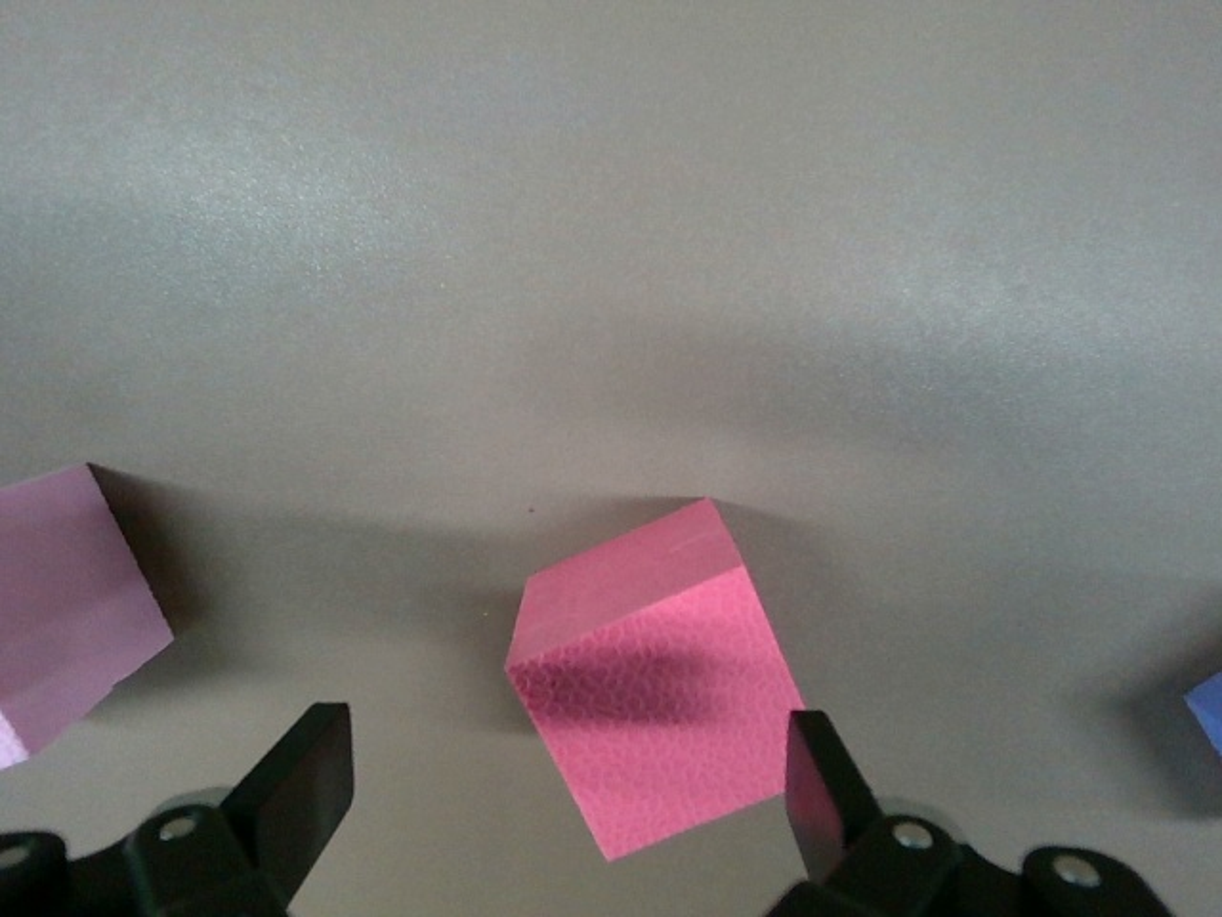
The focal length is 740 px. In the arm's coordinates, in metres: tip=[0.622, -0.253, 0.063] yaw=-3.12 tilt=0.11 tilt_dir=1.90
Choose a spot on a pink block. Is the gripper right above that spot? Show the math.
Pink block: pixel (67, 600)
Spot straight below the gripper: (571, 720)
Offset right in the picture ≈ -0.135 m
Offset up in the picture ≈ 0.023 m
Picture right, in the arm's axes = (cos(yaw), sin(yaw)) = (cos(-3.12), sin(-3.12)) = (-1.000, -0.022)
Picture up, in the arm's axes = (-sin(yaw), cos(yaw)) = (0.022, -1.000)
Move = offset right · picture right + offset up · picture up = -0.135 · (-1.000, -0.022) + 0.023 · (0.022, -1.000) = (0.136, -0.020) m
New position = tip + move = (0.622, -0.253) + (0.136, -0.020) = (0.758, -0.273) m
Distance to move = √(0.136² + (-0.020)²) = 0.137 m
Lined up (within 0.02 m)? 0.137 ≥ 0.02, so no
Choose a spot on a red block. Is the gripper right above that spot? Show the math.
Red block: pixel (659, 700)
Spot straight below the gripper: (571, 720)
Offset right in the picture ≈ 0.021 m
Offset up in the picture ≈ 0.004 m
Picture right, in the arm's axes = (cos(yaw), sin(yaw)) = (cos(-3.12), sin(-3.12)) = (-1.000, -0.022)
Picture up, in the arm's axes = (-sin(yaw), cos(yaw)) = (0.022, -1.000)
Move = offset right · picture right + offset up · picture up = 0.021 · (-1.000, -0.022) + 0.004 · (0.022, -1.000) = (-0.021, -0.004) m
New position = tip + move = (0.622, -0.253) + (-0.021, -0.004) = (0.601, -0.257) m
Distance to move = √((-0.021)² + (-0.004)²) = 0.021 m
Lined up (within 0.02 m)? 0.021 ≥ 0.02, so no
